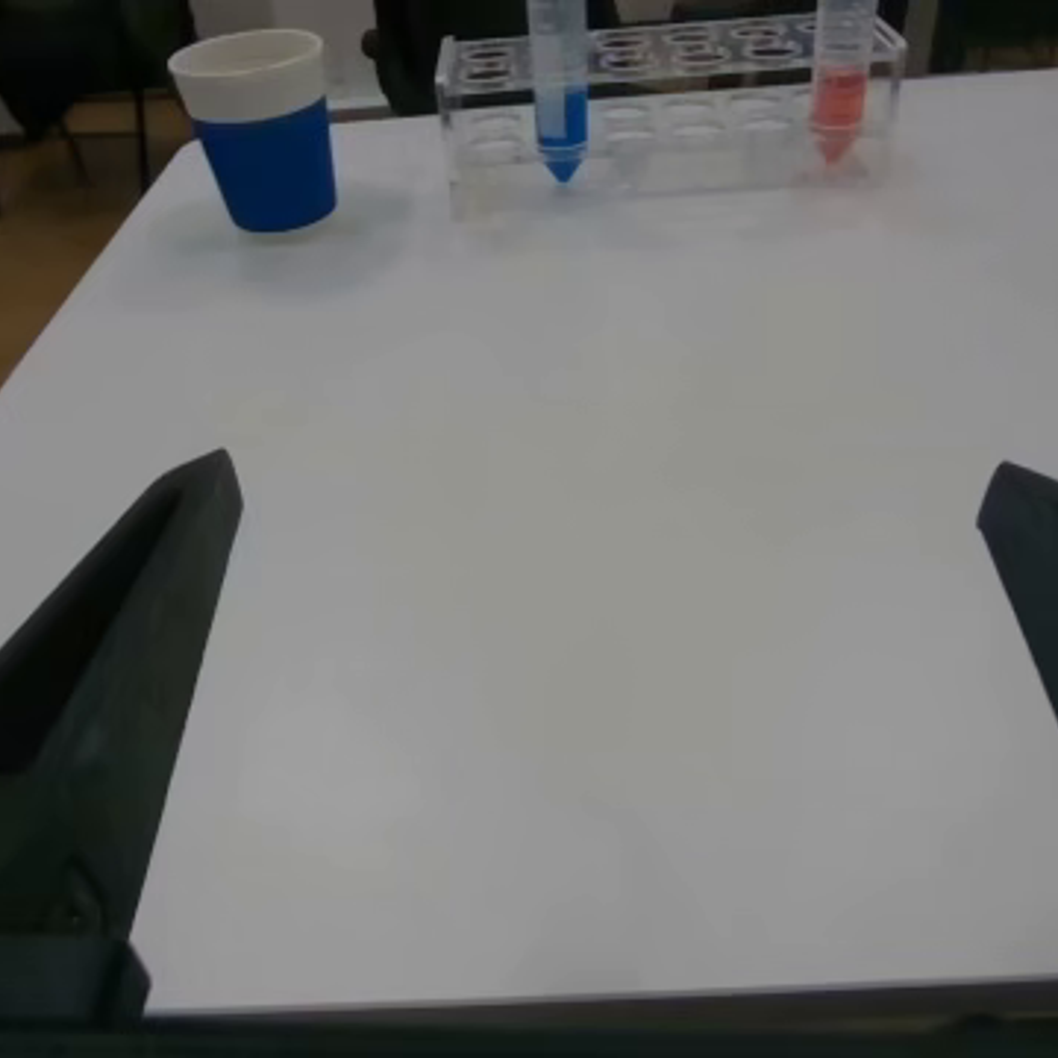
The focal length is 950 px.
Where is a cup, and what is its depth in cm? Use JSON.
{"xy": [254, 86], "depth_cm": 45.1}
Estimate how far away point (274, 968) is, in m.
0.226
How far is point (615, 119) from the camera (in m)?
0.532
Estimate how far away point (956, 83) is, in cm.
61.8
